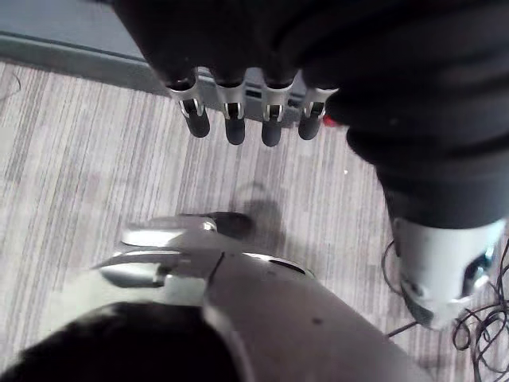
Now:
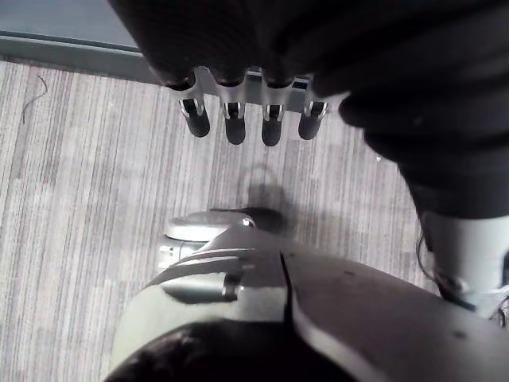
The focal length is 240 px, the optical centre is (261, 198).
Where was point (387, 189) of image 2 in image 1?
[354, 202]
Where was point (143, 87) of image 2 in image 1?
[118, 91]
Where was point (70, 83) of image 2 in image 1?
[44, 83]
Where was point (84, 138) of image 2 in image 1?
[54, 138]
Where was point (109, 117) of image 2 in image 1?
[81, 118]
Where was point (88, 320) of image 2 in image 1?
[42, 325]
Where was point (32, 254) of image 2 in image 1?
out of view
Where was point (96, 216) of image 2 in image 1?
[59, 216]
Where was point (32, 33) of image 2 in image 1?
[7, 33]
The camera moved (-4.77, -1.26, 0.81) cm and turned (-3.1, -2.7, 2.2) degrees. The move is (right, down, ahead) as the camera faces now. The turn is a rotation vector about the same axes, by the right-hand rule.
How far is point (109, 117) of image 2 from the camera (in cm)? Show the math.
Match in image 1: (81, 118)
Lens distortion: small
Corrected for the turn = (81, 118) rotated by (3.1, 2.7, -2.2) degrees = (92, 113)
Parallax in x = 92 - 109 = -17 px
Pixels from centre = 92 - 261 = -169 px
Depth = (focal length * move right - pixels from centre * move ahead) / parallax = (240 * (-4.77) - (-169) * 0.81) / (-17) = (-1144.8 - (-136.89)) / (-17) = -1007.91 / (-17) = 59.3 cm
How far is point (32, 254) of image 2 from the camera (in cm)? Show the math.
Match in image 1: out of view, so can't triangulate
Depth ~ 54.6 cm
